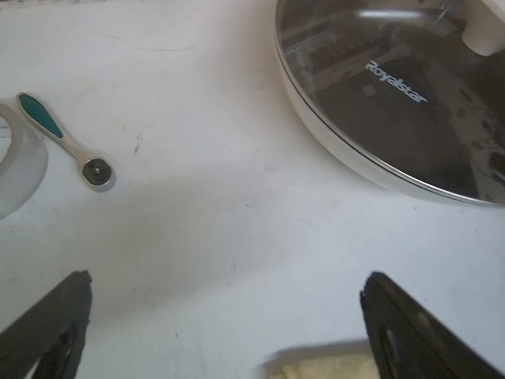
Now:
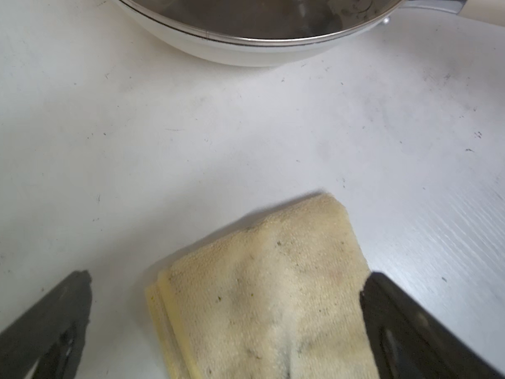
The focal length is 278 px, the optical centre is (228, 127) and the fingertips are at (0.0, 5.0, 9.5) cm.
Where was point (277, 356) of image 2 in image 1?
out of view
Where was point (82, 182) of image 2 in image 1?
[223, 244]
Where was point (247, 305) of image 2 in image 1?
out of view
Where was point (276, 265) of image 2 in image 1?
out of view
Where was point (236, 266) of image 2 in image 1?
out of view
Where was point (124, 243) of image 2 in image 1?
[250, 318]
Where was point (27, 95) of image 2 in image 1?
[192, 150]
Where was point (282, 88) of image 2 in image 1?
[413, 216]
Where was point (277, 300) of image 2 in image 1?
out of view
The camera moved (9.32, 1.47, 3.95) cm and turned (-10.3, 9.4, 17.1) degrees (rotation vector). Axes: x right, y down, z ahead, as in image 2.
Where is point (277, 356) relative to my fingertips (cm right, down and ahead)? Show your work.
Same point in image 1: out of view, so can't triangulate
Estimated depth ≈ 16.7 cm
Right of the camera ≈ 3.0 cm
Down from the camera ≈ 12.9 cm
From the fingertips = (right, down, depth) - fingertips = (3.0, 12.9, 16.7) - (0.0, 5.0, 9.5) = (3.0, 7.9, 7.2) cm
Would closing now pinch that exact spot? no
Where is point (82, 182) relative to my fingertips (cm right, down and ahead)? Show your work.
Same point in image 1: (223, 244)
Lens distortion: small
Corrected for the turn = (223, 244) rotated by (10.3, -9.4, -17.1) degrees = (205, 193)
Parallax in x = 205 - 82 = 123 px
Pixels from centre = 205 - 228 = -23 px
Depth = (focal length * move right - pixels from centre * move ahead) / parallax = (278 * 9.32 - (-23) * 3.95) / 123 = (2590.96 - (-90.85)) / 123 = 2681.81 / 123 = 21.8 cm
Right of the camera ≈ -11.5 cm
Down from the camera ≈ 4.0 cm
From the fingertips = (right, down, depth) - fingertips = (-11.5, 4.0, 21.8) - (0.0, 5.0, 9.5) = (-11.5, -1.0, 12.3) cm
Would closing now pinch that exact spot? no
